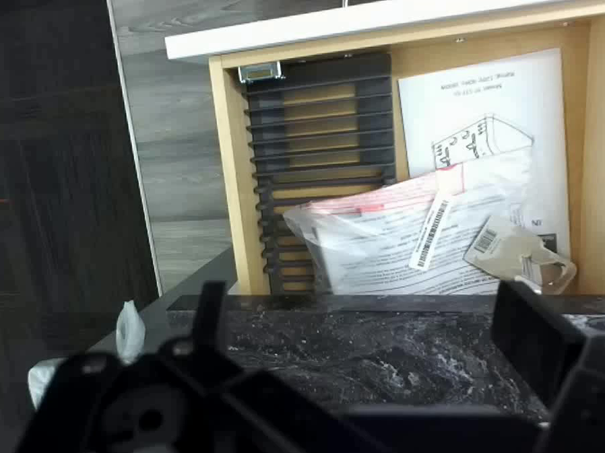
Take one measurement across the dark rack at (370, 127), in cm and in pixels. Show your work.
Real size ≈ 15.0 cm
Edges: (256, 181), (395, 164)
Apparent size = √((395 − 256)² + (181 − 164)²) = 140 px
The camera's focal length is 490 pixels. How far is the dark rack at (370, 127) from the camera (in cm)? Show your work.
Distance from the camera = focal length × real size / apparent size = 490 × 15.0 / 140 = 52.5 cm
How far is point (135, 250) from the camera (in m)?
1.528
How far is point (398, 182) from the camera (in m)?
0.526
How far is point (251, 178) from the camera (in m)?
0.535
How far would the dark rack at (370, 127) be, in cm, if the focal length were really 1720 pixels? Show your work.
Distance from the camera = focal length × real size / apparent size = 1720 × 15.0 / 140 = 184.3 cm
